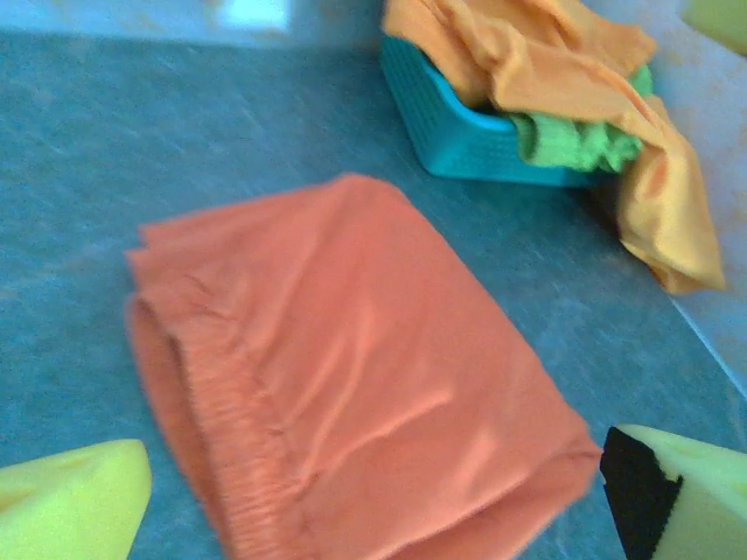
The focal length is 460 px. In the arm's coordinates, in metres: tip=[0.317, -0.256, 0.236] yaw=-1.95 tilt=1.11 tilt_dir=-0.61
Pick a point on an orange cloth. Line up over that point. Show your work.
Orange cloth: pixel (354, 407)
Where the gripper would land: (235, 538)
Error right in the image ≈ 0.060 m
Error up in the image ≈ 0.073 m
Image right, in the arm's axes = (cos(yaw), sin(yaw)) = (cos(-1.95), sin(-1.95)) = (-0.370, -0.929)
Image up, in the arm's axes = (-sin(yaw), cos(yaw)) = (0.929, -0.370)
Move = error right × image right + error up × image up = 0.060 × (-0.370, -0.929) + 0.073 × (0.929, -0.370) = (0.046, -0.083) m
Goal = tip + move = (0.317, -0.256) + (0.046, -0.083) = (0.363, -0.339) m
Distance to move = √(0.046² + (-0.083)²) = 0.095 m
Lined up already (within 0.02 m)? 0.095 ≥ 0.02, so no
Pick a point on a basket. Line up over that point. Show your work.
Basket: pixel (460, 142)
Where the gripper would land: (235, 538)
Error right in the image ≈ 0.154 m
Error up in the image ≈ 0.337 m
Image right, in the arm's axes = (cos(yaw), sin(yaw)) = (cos(-1.95), sin(-1.95)) = (-0.370, -0.929)
Image up, in the arm's axes = (-sin(yaw), cos(yaw)) = (0.929, -0.370)
Move = error right × image right + error up × image up = 0.154 × (-0.370, -0.929) + 0.337 × (0.929, -0.370) = (0.256, -0.268) m
Goal = tip + move = (0.317, -0.256) + (0.256, -0.268) = (0.573, -0.524) m
Distance to move = √(0.256² + (-0.268)²) = 0.371 m
Lined up already (within 0.02 m)? 0.371 ≥ 0.02, so no
